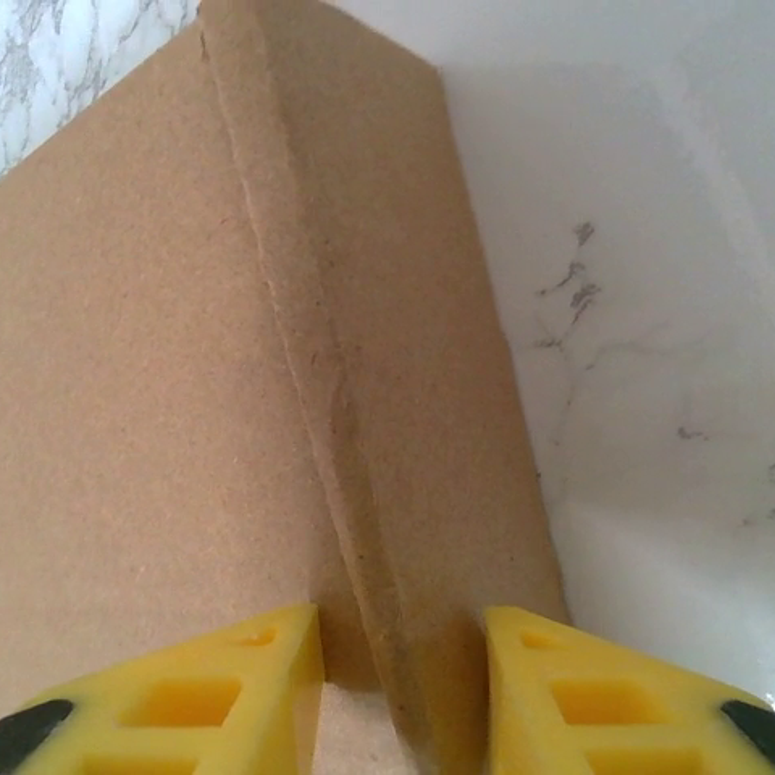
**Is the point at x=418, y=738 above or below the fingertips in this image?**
The point at x=418, y=738 appears below the fingertips in the image.

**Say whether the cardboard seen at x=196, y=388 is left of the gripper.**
yes

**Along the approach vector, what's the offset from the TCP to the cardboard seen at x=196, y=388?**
21mm from the fingertips.

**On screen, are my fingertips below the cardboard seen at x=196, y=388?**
Yes.

